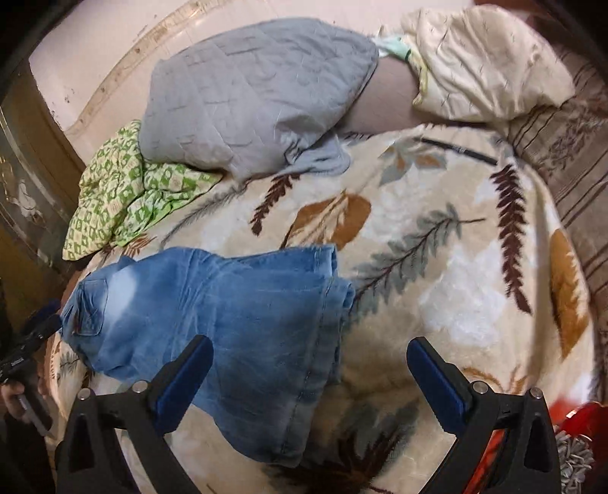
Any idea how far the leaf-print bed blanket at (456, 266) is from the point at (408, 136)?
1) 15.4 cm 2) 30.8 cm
2) 30.8 cm
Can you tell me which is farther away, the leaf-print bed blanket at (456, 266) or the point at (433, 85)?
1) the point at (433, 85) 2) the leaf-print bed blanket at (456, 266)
1) the point at (433, 85)
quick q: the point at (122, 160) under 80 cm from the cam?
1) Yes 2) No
1) Yes
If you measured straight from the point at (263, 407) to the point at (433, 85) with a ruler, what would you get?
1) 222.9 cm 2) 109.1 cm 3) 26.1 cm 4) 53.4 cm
4) 53.4 cm
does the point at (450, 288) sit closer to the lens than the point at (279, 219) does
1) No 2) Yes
2) Yes
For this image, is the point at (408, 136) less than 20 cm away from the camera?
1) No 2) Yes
1) No
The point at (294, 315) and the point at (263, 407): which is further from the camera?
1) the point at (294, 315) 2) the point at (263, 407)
1) the point at (294, 315)
